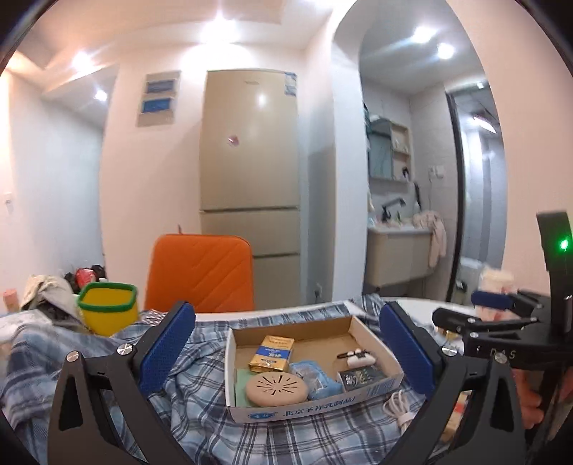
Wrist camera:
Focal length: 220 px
The distance from the camera to the point at (338, 82) is 1.18 m.
The distance from the camera to the point at (184, 67) is 1.25 m.
The distance from the camera to the point at (364, 59) is 1.41 m.
The distance from the camera to the point at (203, 111) is 0.95 m.
The distance from the camera to the point at (429, 354) is 0.06 m.
The distance from the camera to the point at (394, 64) is 1.37 m.
From the lens, the point at (215, 306) is about 0.56 m away.
The real-world distance between the point at (429, 354) and the point at (338, 82) is approximately 1.60 m.
